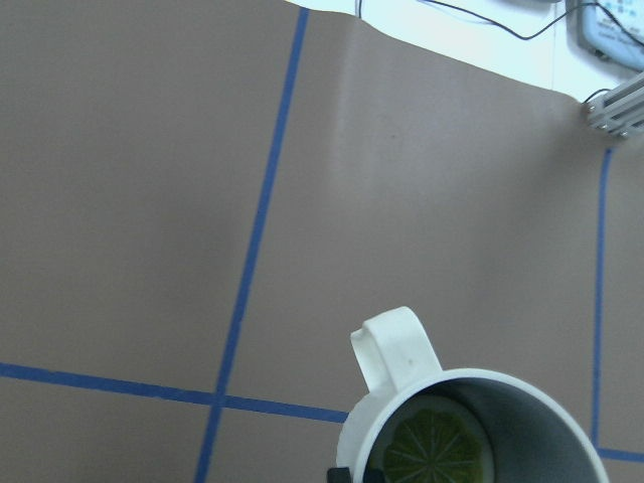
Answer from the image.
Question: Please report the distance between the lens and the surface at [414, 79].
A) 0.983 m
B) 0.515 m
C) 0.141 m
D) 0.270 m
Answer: B) 0.515 m

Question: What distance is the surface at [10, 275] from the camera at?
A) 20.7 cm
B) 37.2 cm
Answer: B) 37.2 cm

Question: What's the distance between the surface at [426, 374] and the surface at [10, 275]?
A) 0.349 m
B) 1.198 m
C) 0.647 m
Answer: A) 0.349 m

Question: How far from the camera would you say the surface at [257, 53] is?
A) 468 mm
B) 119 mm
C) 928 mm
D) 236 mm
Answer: A) 468 mm

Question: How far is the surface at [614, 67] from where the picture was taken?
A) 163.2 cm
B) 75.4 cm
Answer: B) 75.4 cm

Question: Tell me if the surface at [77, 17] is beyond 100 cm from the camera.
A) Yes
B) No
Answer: B) No

